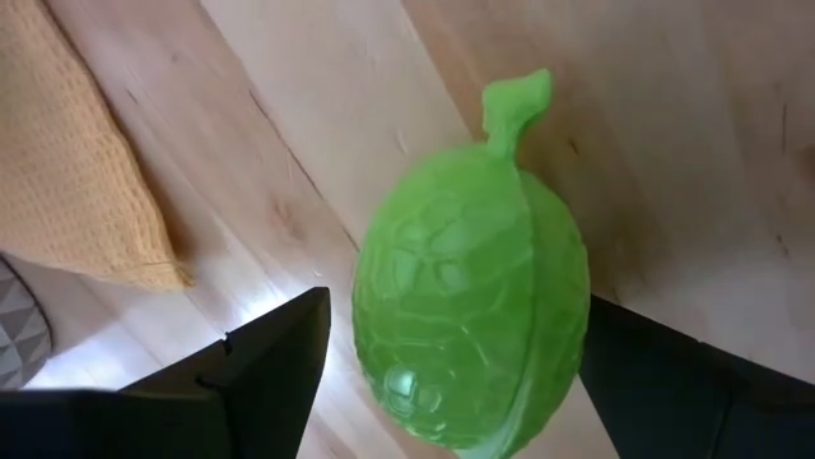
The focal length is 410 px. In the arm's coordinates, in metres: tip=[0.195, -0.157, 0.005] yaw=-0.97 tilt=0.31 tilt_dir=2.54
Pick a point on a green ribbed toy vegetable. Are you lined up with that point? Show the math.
Green ribbed toy vegetable: at (471, 284)
Where the gripper would land: (448, 302)
Error right in the picture ~ 0.009 m
Error up in the picture ~ 0.028 m
Picture right, in the arm's axes = (cos(yaw), sin(yaw)) = (cos(-0.97), sin(-0.97)) = (0.565, -0.825)
Picture up, in the arm's axes = (-sin(yaw), cos(yaw)) = (0.825, 0.565)
Move = error right * picture right + error up * picture up = 0.009 * (0.565, -0.825) + 0.028 * (0.825, 0.565) = (0.028, 0.008) m
Goal = tip + move = (0.195, -0.157) + (0.028, 0.008) = (0.223, -0.149) m
Distance to move = sqrt(0.028**2 + 0.008**2) = 0.029 m
Lined up (within 0.02 m)? 0.029 >= 0.02, so no
